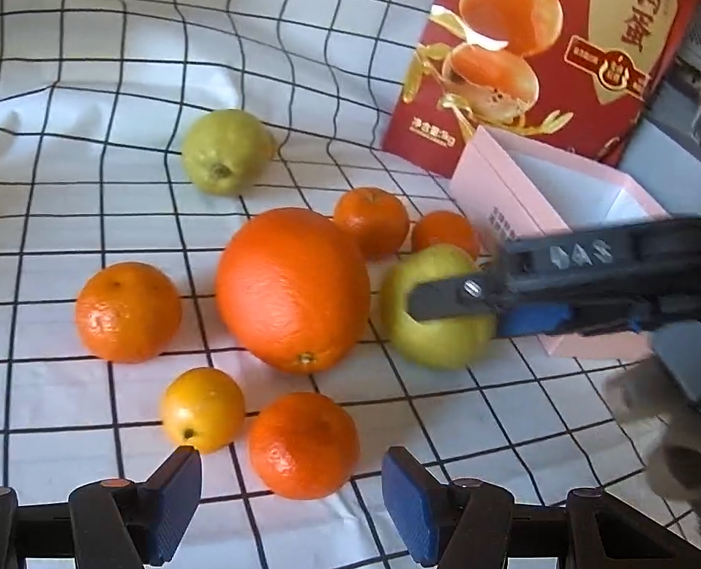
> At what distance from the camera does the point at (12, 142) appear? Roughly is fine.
Looks like 0.31 m.
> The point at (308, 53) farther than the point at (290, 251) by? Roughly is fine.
0.23 m farther.
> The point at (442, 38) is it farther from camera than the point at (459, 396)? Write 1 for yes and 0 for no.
1
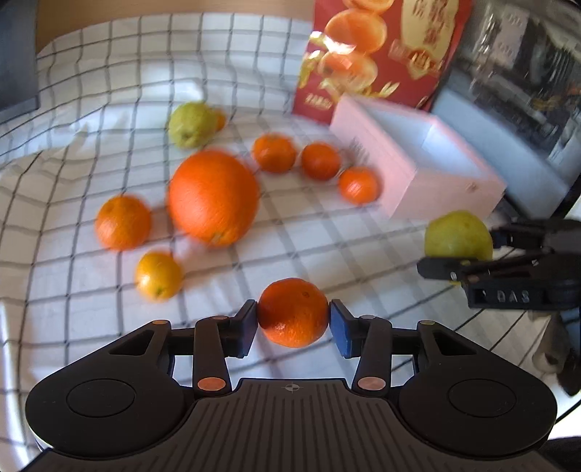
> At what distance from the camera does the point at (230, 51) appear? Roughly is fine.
Looks like 0.35 m.
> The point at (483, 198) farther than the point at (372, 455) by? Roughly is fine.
0.25 m farther.
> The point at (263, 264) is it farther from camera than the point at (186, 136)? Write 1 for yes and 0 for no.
0
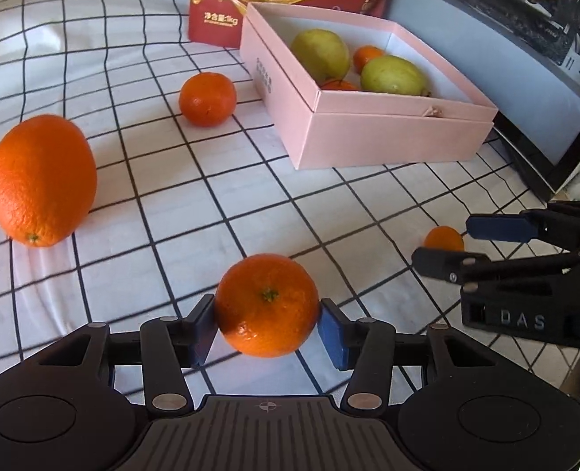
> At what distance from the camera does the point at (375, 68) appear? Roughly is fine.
Looks like 0.28 m.
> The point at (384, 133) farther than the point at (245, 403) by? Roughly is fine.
0.17 m farther.
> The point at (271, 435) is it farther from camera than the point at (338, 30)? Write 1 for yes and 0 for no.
0
